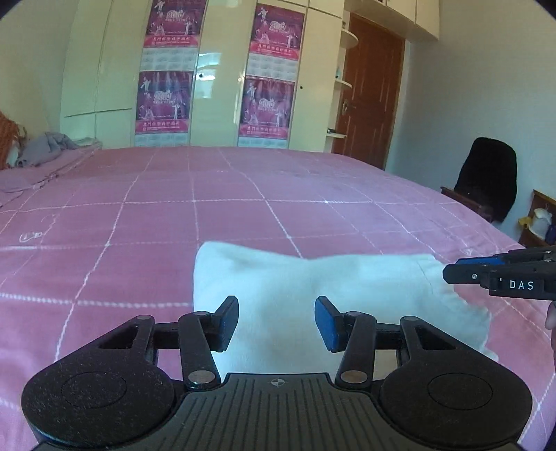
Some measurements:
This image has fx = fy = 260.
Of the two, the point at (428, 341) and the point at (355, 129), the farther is the point at (355, 129).
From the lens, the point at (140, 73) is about 131.9 centimetres away.
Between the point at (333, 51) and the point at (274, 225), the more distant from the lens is the point at (333, 51).
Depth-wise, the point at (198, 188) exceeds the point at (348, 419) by 58.0 centimetres.
